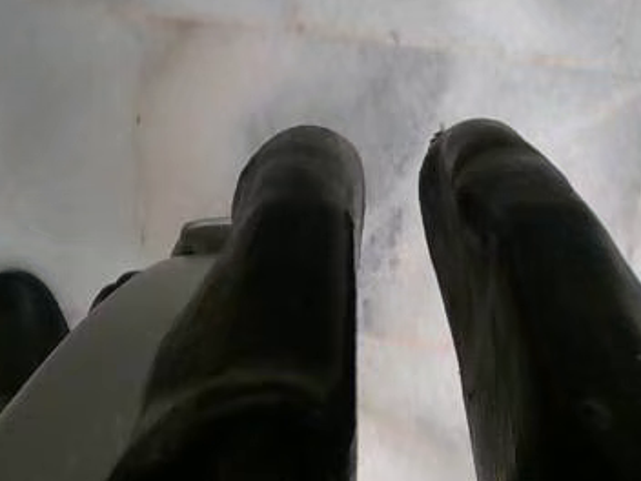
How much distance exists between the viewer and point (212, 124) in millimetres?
620

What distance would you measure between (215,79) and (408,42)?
163mm

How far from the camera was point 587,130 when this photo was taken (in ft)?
2.007

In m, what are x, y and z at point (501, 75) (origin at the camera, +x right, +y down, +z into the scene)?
(0.153, -0.139, 0.607)

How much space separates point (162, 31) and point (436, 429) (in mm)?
413

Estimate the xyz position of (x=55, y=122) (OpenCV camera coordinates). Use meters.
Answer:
(-0.219, -0.097, 0.623)

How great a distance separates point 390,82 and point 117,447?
1.667 feet

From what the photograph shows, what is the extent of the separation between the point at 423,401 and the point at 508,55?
309 mm

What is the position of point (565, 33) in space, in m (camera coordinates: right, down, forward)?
(0.206, -0.174, 0.601)

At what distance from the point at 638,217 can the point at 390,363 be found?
25.4 centimetres

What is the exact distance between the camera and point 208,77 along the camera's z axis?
0.615 meters

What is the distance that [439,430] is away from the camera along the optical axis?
64.5cm

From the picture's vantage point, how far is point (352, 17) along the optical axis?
605mm

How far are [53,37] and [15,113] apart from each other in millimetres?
71

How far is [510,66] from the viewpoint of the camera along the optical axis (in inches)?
23.85

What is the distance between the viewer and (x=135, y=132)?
622 mm

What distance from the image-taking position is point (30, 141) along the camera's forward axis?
0.626 meters

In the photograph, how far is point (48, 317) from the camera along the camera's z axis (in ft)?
2.056
